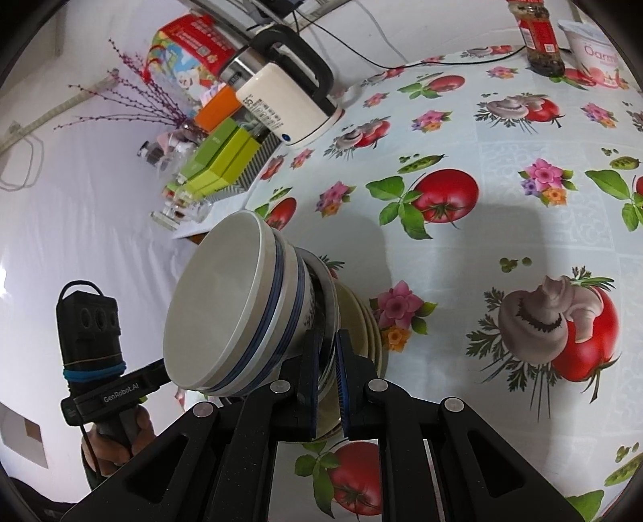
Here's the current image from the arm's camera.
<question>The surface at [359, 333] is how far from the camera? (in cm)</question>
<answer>Approximately 16.1 cm.</answer>
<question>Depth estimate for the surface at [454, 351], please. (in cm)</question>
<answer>Approximately 14.5 cm.</answer>
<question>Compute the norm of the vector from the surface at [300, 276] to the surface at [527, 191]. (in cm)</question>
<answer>Approximately 19.8 cm.</answer>
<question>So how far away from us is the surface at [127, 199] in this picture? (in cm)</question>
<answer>Approximately 81.9 cm.</answer>
